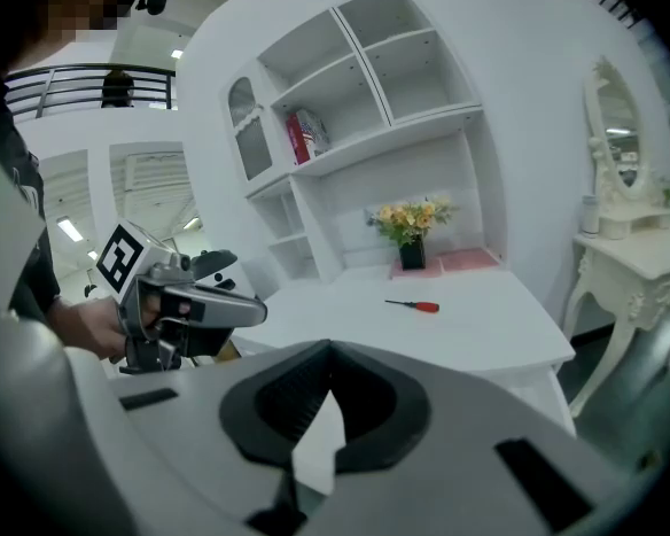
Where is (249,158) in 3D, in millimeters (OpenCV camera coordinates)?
(-400, -505, 669)

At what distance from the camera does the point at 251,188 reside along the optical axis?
718mm

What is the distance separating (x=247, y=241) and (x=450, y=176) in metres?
1.352

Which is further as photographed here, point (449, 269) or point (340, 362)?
point (449, 269)

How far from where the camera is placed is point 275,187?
71.6cm

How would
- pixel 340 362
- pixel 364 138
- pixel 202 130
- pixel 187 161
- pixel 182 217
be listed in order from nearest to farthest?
pixel 340 362 < pixel 364 138 < pixel 202 130 < pixel 187 161 < pixel 182 217

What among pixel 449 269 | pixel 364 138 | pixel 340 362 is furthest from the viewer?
pixel 449 269

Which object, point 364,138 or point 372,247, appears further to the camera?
point 372,247

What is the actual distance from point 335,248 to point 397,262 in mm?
318

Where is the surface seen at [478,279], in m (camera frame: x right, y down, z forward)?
(0.460, 0.042, 0.460)

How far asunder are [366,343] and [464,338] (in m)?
0.219

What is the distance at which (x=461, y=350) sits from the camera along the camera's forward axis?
0.284m

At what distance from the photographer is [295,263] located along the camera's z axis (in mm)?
1010

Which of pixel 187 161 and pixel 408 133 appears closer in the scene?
pixel 408 133

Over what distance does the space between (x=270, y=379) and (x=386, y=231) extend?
0.710 meters

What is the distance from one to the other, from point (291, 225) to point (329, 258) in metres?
0.360

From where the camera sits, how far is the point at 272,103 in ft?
1.709

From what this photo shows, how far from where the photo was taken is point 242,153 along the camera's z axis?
67.0 cm

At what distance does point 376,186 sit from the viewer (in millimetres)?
743

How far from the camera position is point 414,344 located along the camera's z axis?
1.131 ft

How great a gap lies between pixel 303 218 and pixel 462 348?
667 mm

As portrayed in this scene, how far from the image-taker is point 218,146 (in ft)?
3.328

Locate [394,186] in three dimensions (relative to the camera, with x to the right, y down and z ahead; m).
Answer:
(0.269, -0.368, 0.712)
